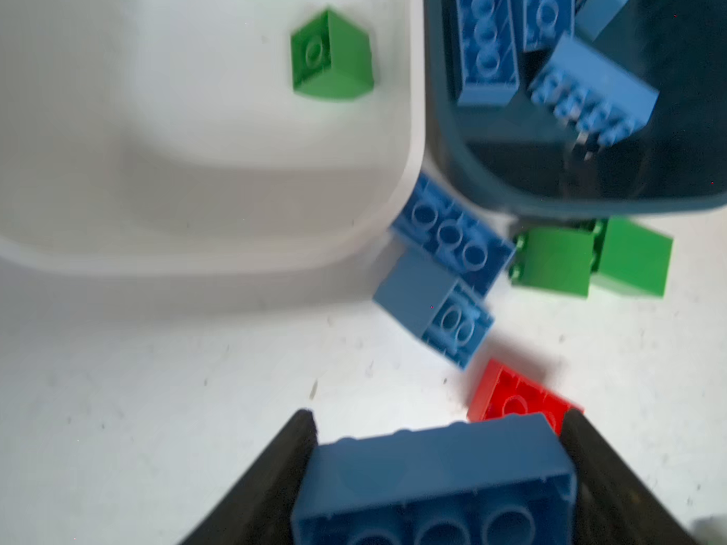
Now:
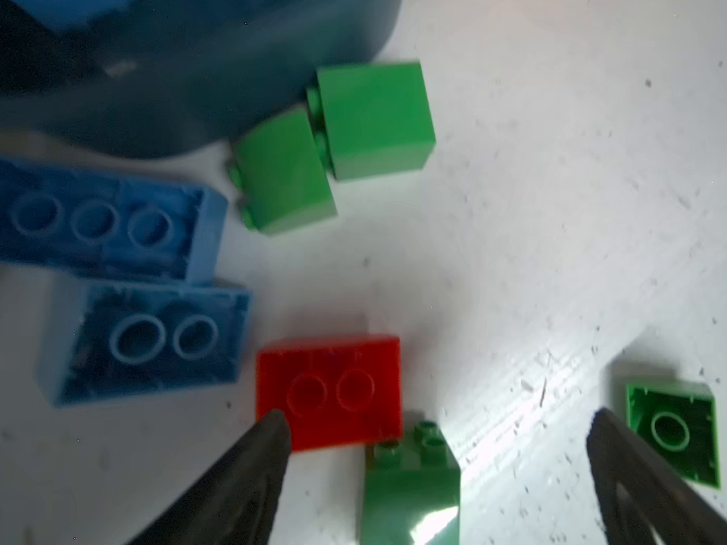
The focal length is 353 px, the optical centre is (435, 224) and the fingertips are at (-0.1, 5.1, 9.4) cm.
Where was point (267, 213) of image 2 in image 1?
[531, 277]
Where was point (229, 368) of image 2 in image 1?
[465, 361]
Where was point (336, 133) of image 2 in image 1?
[605, 258]
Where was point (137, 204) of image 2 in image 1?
[471, 235]
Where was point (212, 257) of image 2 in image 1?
[491, 287]
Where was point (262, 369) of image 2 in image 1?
[498, 379]
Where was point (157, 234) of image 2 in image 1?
[476, 260]
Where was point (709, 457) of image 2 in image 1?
out of view
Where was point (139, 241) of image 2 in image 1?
[466, 259]
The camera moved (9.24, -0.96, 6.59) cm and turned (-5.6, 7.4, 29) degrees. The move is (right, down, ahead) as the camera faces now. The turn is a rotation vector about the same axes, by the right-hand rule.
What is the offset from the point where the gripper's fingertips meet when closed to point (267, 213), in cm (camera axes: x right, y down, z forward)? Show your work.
Match in image 1: (531, 277)
Lens distortion: small
With the camera's turn undone = (531, 277) rotated by (5.6, -7.4, -29) degrees = (490, 202)
Parallax in x = 490 − 267 = 223 px
Pixels from centre = 490 − 435 = 55 px
Depth = (focal length × move right − pixels from centre × move ahead) / parallax = (353 × 9.24 − 55 × 6.59) / 223 = (3261.72 − 362.45) / 223 = 2899.27 / 223 = 13.0 cm
Right of the camera = (x − centre x) × depth / focal length = (267 − 435) × 13.0 / 353 = -6.2 cm
Down from the camera = (y − centre y) × depth / focal length = (213 − 224) × 13.0 / 353 = -0.4 cm
Offset = (right, down, depth) − fingertips = (-6.2, -0.4, 13.0) − (-0.1, 5.1, 9.4) = (-6.1, -5.5, 3.6) cm
Would the fingertips close on that exact spot? no
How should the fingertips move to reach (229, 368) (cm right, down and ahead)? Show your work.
Match in image 1: (465, 361)
Lens distortion: small
With the camera's turn undone = (465, 361) rotated by (5.6, -7.4, -29) degrees = (473, 303)
Parallax in x = 473 − 229 = 244 px
Pixels from centre = 473 − 435 = 38 px
Depth = (focal length × move right − pixels from centre × move ahead) / parallax = (353 × 9.24 − 38 × 6.59) / 244 = (3261.72 − 250.42) / 244 = 3011.3 / 244 = 12.3 cm
Right of the camera ≈ -7.2 cm
Down from the camera ≈ 4.7 cm
Offset = (right, down, depth) − fingertips = (-7.2, 4.7, 12.3) − (-0.1, 5.1, 9.4) = (-7.1, -0.4, 2.9) cm
Would the fingertips close on that exact spot? no
